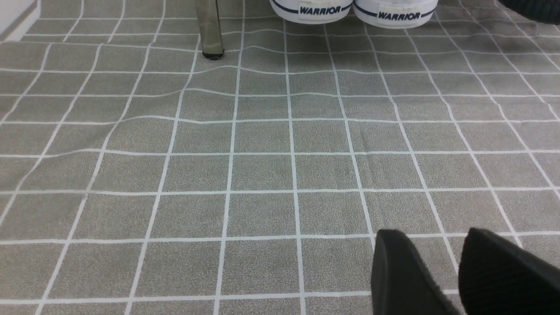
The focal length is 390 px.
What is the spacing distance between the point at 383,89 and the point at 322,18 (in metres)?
0.106

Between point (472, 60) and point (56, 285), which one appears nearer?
point (56, 285)

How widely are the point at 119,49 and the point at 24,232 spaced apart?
0.229 meters

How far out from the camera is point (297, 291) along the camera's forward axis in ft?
0.748

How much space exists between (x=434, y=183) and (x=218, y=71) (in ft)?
0.733

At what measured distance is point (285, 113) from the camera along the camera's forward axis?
0.343 meters

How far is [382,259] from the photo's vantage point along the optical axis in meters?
0.102

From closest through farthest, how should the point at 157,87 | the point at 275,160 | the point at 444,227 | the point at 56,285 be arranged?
the point at 56,285 < the point at 444,227 < the point at 275,160 < the point at 157,87

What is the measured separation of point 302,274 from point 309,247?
19 mm

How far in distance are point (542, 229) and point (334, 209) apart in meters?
0.140

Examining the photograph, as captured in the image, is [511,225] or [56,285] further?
[511,225]

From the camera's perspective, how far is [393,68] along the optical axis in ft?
1.319

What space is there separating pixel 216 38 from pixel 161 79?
0.221ft

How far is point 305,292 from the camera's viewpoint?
22.8 centimetres

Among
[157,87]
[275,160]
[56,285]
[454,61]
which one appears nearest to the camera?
[56,285]

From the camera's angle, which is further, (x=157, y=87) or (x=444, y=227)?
(x=157, y=87)

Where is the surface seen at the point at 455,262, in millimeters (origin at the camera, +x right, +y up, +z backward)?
(107, -62, -246)

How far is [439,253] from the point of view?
0.250 metres

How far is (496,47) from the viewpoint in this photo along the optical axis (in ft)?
1.434

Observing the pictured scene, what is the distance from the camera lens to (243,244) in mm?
249

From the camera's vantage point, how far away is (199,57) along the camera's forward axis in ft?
1.335

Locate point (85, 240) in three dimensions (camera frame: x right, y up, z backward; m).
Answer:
(-0.123, -0.049, -0.248)

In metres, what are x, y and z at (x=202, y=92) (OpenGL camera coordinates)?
(-0.073, 0.064, -0.360)
